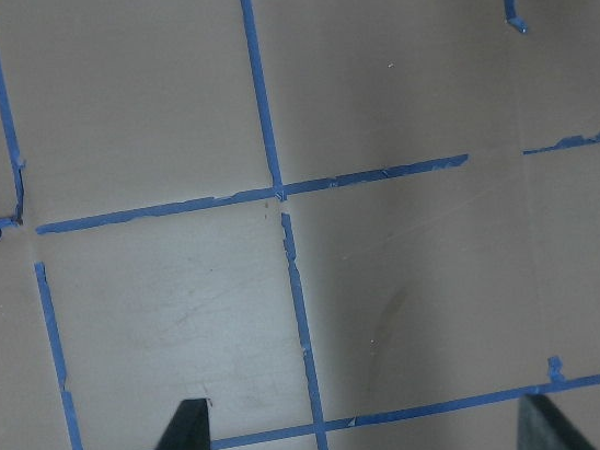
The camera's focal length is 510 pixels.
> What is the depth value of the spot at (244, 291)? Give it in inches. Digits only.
19.5
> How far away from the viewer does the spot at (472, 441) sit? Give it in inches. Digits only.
19.8
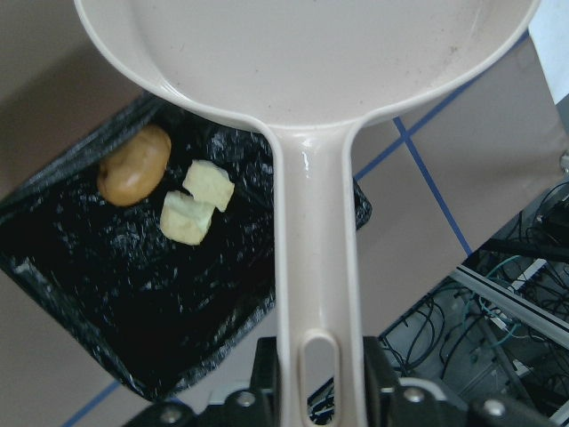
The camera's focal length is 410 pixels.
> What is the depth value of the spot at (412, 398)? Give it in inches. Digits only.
4.3
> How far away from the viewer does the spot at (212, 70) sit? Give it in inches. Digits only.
9.0
